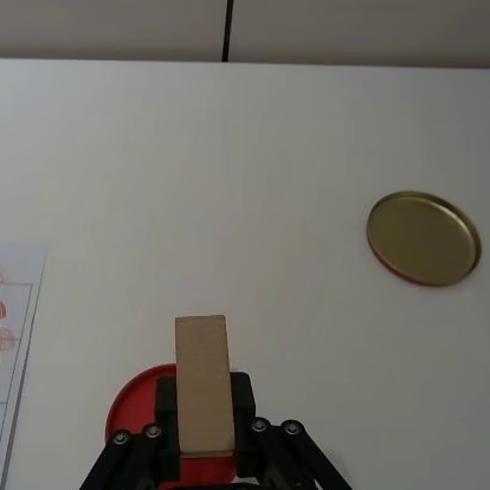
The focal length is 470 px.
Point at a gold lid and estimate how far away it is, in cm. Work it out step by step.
Position in the image: (423, 237)
Endpoints: (369, 212), (476, 265)
Apparent size = sqrt((476 - 369)^2 + (265 - 212)^2) = 119 px
True size: about 6.7 cm
Distance from the camera = focal length * true size / apparent size = 470 * 6.7 / 119 = 26.5 cm
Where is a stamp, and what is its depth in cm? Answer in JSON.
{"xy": [204, 384], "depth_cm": 15.4}
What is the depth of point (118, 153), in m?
0.301
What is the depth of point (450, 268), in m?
0.267
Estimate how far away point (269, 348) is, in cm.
24.2
